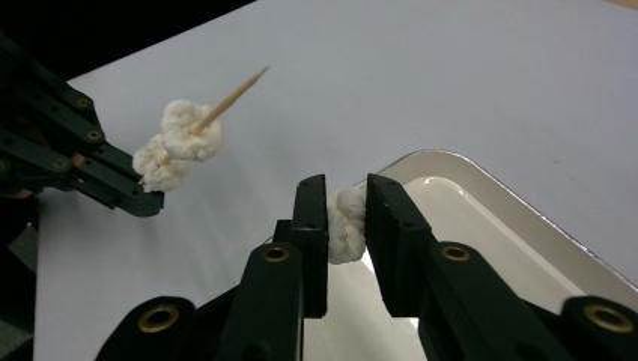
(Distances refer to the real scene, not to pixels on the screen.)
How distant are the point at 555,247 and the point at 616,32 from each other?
21.6 centimetres

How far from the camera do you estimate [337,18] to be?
1.150 ft

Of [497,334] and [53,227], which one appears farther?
[53,227]

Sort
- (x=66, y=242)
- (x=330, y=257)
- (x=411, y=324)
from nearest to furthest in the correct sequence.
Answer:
(x=330, y=257) < (x=411, y=324) < (x=66, y=242)

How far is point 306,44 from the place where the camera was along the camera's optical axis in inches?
13.01

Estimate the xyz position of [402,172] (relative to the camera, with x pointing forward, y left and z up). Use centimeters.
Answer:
(20.3, -5.3, 0.6)

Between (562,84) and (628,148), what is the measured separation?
0.064 m

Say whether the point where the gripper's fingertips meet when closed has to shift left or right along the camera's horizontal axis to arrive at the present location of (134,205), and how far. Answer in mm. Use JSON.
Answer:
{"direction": "left", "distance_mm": 101}

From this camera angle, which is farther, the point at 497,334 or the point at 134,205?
the point at 134,205

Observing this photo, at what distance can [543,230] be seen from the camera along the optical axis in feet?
0.530

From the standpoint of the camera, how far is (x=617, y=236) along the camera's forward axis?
0.167 metres

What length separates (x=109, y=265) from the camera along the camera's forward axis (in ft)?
0.703

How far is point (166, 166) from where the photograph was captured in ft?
0.484

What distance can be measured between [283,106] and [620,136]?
0.767 feet

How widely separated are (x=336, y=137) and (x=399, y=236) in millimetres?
178

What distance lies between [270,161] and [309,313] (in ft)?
0.568

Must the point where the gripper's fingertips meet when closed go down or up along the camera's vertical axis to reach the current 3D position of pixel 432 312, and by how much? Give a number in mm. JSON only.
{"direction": "down", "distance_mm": 19}

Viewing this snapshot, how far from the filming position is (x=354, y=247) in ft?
0.299

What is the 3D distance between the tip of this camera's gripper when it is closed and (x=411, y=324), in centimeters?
8.6

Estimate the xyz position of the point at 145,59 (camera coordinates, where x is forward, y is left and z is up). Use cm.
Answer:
(37.1, 19.7, 13.9)

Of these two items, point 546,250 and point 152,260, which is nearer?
point 546,250

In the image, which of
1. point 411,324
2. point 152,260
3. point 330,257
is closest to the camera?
point 330,257

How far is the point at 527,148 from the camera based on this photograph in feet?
0.687

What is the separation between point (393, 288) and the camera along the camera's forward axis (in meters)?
0.078

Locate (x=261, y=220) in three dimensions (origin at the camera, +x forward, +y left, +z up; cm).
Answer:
(21.4, 3.7, -2.6)

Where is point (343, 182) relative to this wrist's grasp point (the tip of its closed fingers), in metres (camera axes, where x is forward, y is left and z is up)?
(0.108, -0.009, 0.007)

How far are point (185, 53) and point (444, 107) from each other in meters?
0.285
